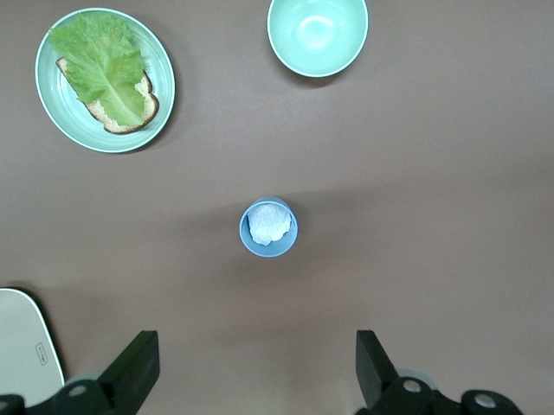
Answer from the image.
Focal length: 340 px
The lateral move that lines the hand up with the greyer blue cup at x=280, y=246 is 1 cm right.
The distance from the camera to the greyer blue cup at x=280, y=246 is 49 cm.
